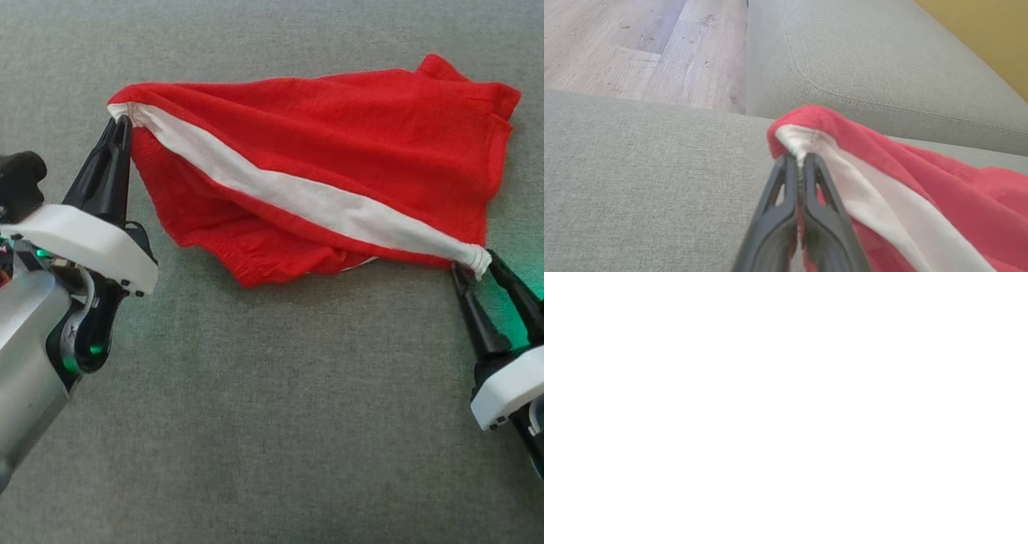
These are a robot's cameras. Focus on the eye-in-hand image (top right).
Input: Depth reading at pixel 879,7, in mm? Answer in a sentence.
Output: It's 822 millimetres away.
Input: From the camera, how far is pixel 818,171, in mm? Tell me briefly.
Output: Estimated at 95 millimetres.
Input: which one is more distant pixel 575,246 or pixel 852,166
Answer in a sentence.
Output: Pixel 575,246 is the farther one.
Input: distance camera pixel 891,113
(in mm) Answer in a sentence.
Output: The depth is 513 millimetres.
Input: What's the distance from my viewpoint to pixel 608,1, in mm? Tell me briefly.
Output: Looks like 1289 millimetres.
